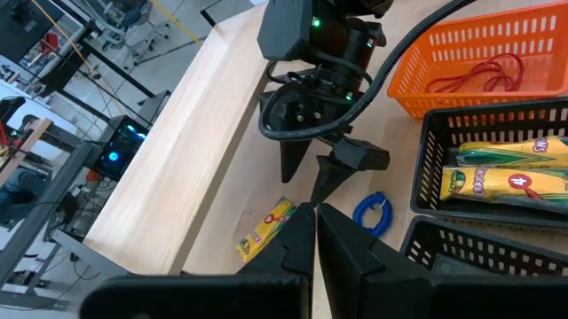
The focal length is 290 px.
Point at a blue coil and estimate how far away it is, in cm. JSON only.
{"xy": [375, 198], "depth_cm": 32.8}
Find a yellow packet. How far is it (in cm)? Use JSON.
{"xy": [259, 237], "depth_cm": 36.8}
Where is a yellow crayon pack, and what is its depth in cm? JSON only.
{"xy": [533, 189], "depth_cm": 23.0}
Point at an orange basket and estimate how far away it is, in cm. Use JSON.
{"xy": [524, 32], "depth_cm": 30.3}
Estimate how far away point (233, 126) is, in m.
0.302
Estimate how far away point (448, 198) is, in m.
0.270
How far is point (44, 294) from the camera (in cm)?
242.4
